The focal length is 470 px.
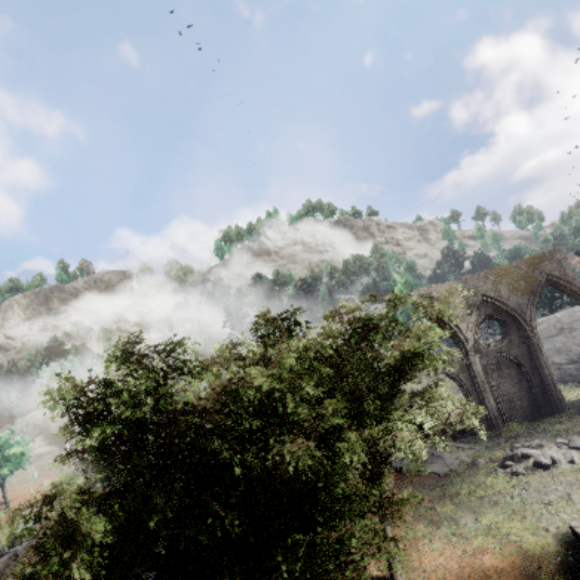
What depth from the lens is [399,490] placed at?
916 inches

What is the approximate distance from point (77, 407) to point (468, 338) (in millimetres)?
26405

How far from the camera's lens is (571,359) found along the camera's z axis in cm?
4110

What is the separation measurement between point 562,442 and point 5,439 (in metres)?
60.4

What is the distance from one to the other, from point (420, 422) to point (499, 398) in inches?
591

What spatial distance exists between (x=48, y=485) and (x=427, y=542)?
58777 millimetres

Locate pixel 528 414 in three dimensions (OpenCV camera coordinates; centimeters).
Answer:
(1472, 787, 2924)

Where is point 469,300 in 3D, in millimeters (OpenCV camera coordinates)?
(11544, 868, 31092)

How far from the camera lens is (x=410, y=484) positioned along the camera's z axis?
77.7 feet

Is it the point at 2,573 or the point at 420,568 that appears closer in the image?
the point at 420,568

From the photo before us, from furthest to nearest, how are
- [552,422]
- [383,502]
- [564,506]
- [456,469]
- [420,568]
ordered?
[552,422] → [456,469] → [564,506] → [420,568] → [383,502]

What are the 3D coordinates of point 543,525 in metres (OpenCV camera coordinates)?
(9.00, 8.47, 16.48)

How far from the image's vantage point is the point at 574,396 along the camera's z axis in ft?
108

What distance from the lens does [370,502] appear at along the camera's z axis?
1260 centimetres

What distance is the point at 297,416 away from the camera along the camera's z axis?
27.6ft

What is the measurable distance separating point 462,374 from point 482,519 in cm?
1276

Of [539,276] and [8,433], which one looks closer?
[539,276]

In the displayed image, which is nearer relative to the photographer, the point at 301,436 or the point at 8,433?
the point at 301,436

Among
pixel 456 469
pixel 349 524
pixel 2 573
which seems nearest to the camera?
pixel 349 524

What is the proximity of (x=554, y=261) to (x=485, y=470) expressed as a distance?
14.8m

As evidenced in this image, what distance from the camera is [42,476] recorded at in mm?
67824

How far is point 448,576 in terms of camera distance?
50.0 ft

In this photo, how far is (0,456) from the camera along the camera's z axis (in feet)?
183
